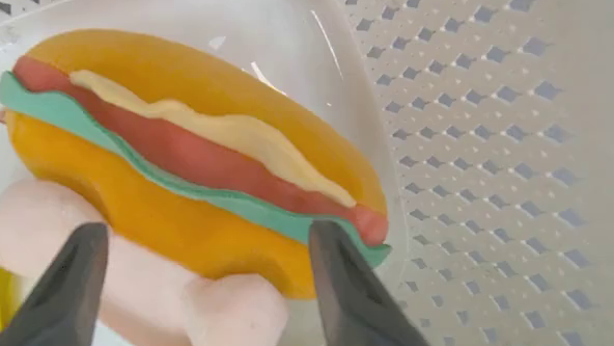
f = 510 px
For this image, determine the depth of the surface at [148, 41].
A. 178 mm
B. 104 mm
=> A
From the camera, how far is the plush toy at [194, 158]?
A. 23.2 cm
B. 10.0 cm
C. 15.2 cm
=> C
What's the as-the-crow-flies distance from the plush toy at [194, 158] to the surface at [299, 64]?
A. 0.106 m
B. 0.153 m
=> A
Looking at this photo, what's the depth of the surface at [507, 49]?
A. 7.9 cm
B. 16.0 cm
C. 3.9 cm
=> B
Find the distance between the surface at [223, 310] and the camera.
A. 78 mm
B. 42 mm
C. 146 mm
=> C
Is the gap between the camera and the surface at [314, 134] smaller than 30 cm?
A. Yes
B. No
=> A
